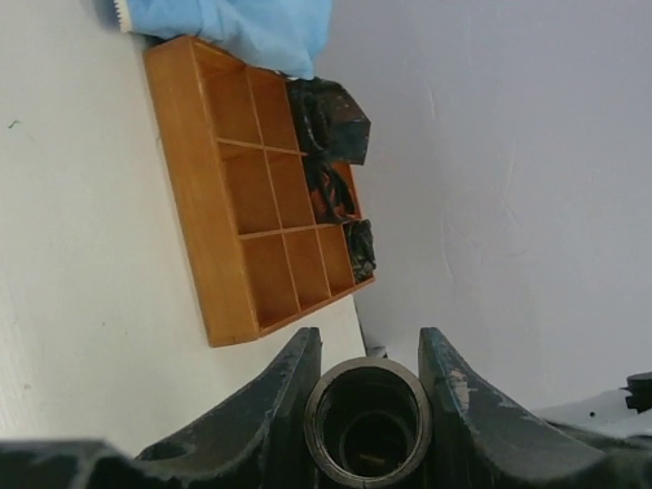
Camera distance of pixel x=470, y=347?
86.3 centimeters
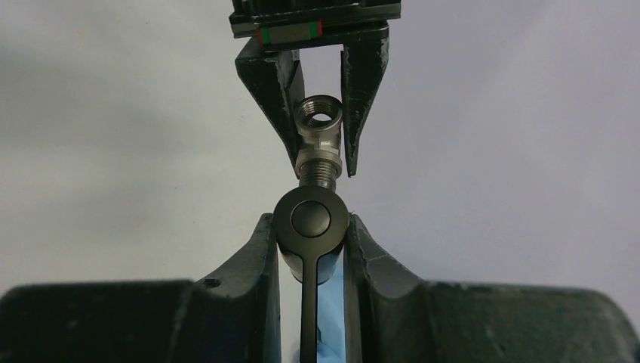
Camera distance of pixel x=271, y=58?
15.5 centimeters
